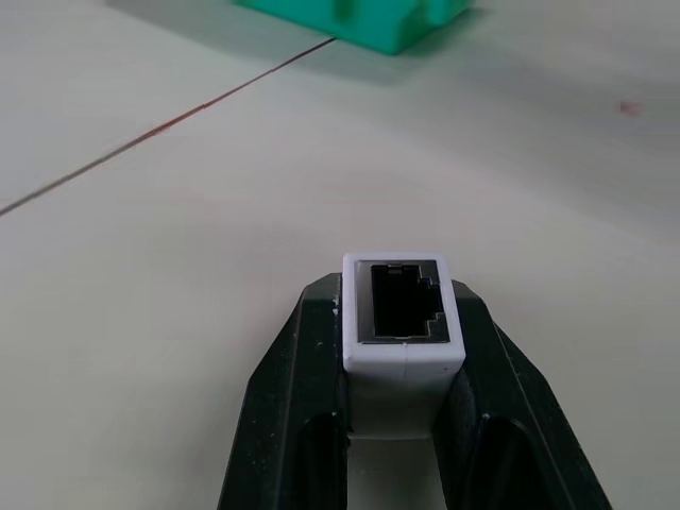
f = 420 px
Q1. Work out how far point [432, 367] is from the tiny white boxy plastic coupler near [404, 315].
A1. Looks like 14 millimetres.

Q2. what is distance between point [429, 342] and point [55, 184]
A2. Close to 126 millimetres.

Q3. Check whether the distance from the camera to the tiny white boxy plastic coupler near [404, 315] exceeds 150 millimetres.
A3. No.

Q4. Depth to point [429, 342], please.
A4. 65 millimetres from the camera.

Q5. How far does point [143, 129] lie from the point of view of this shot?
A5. Approximately 149 millimetres.

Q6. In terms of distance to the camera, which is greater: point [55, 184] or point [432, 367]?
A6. Point [55, 184] is deeper.

